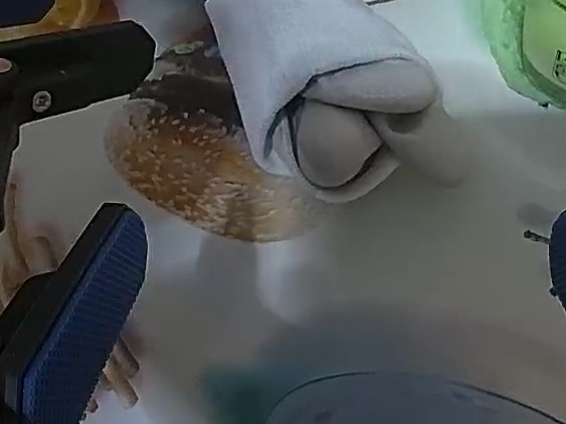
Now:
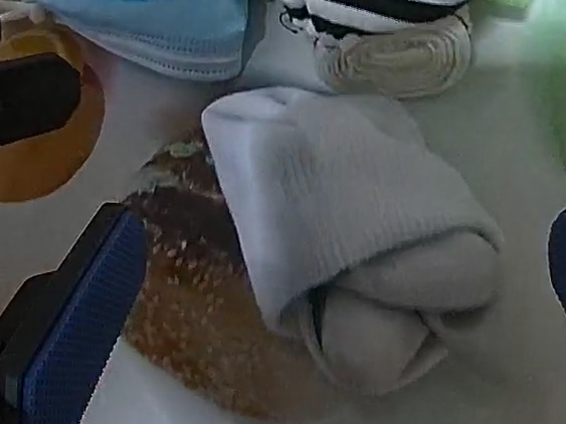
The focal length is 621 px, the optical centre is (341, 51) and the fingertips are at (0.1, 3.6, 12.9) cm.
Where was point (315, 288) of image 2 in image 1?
[291, 102]
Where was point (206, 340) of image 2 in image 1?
[204, 183]
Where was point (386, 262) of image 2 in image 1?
[345, 75]
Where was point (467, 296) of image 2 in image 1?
[408, 102]
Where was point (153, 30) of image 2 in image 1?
out of view
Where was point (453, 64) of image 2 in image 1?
out of view
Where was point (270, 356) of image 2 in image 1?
[258, 191]
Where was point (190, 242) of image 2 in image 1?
[191, 113]
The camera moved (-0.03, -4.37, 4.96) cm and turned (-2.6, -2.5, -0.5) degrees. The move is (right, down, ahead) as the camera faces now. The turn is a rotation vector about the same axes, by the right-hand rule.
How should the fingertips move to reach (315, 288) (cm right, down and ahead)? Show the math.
Same point in image 1: (291, 102)
Lens distortion: significant, but it mostly cancels in the depth
Corrected for the turn = (291, 102) rotated by (2.6, 2.5, 0.5) degrees = (318, 73)
Shift in y = 73 - 288 = -215 px
Pixels from centre = 73 - 51 = 22 px
Depth = (focal length * move down - pixels from centre * move ahead) / shift = (621 * (-4.37) - 22 * 4.96) / (-215) = (-2713.77 - 109.12) / (-215) = -2822.89 / (-215) = 13.1 cm
Right of the camera: about -0.6 cm
Down from the camera: about 5.3 cm
Offset = (right, down, depth) - fingertips = (-0.6, 5.3, 13.1) - (0.1, 3.6, 12.9) = (-0.7, 1.7, 0.2) cm
Is that point where the fingertips would close? maybe
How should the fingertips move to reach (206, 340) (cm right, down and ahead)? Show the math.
Same point in image 1: (204, 183)
Lens distortion: too large to triangulate
Depth: about 15.1 cm
Right of the camera: about -3.6 cm
Down from the camera: about 7.8 cm
Offset = (right, down, depth) - fingertips = (-3.6, 7.8, 15.1) - (0.1, 3.6, 12.9) = (-3.7, 4.2, 2.2) cm
Is that point where the fingertips would close? no
